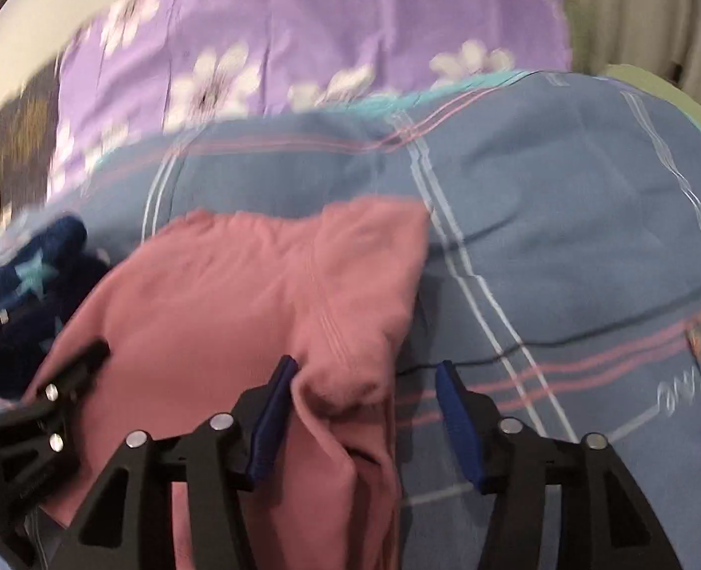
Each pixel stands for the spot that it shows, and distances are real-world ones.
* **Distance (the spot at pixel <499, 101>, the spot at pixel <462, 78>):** 318mm
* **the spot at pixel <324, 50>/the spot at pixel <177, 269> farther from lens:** the spot at pixel <324, 50>
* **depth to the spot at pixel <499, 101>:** 285mm
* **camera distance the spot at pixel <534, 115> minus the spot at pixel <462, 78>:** -251mm
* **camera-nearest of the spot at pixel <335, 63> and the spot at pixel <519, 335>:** the spot at pixel <519, 335>
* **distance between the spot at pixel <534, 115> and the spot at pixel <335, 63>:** 425mm
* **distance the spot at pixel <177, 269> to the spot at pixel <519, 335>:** 202mm
